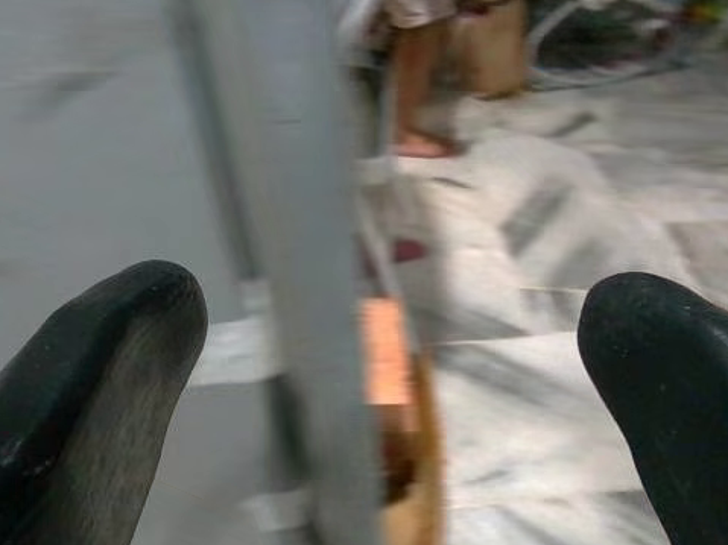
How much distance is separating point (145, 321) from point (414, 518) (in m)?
0.878

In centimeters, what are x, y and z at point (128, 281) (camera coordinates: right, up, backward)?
(-3.2, -0.1, -8.3)

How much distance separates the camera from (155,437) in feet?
0.275

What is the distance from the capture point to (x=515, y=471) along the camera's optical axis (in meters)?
0.955

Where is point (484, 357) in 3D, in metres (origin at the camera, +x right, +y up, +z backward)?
(0.215, -0.153, -1.125)

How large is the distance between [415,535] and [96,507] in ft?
2.863

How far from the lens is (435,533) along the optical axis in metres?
0.858

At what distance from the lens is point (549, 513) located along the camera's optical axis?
90.4 centimetres

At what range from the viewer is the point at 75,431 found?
0.061 m

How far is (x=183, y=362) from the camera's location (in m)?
0.093

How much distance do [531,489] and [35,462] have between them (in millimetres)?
966

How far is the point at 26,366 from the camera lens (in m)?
0.066

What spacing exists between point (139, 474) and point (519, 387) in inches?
41.32

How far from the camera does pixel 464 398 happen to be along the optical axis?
3.471 feet

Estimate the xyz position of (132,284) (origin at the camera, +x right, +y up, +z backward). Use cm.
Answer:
(-3.1, -0.2, -8.3)

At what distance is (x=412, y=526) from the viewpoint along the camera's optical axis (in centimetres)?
87.7
